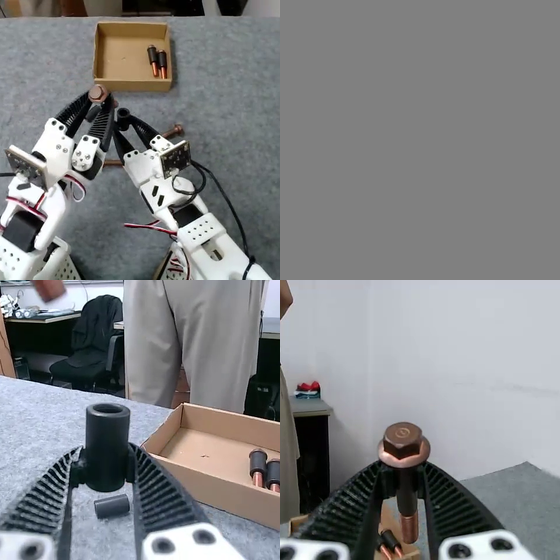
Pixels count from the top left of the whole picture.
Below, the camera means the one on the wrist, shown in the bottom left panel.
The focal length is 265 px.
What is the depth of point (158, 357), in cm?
68.5
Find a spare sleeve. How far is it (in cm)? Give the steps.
Location: (111, 505)
Edges: (95, 511), (129, 503)
Size in pixels = √((129 - 95)² + (511 - 503)²) = 35 px
Real size ≈ 3.4 cm
Distance = focal length · real size / size in pixels = 265 · 3.4 / 35 = 25.7 cm
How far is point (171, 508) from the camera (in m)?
0.091
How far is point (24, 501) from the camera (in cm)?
9.1
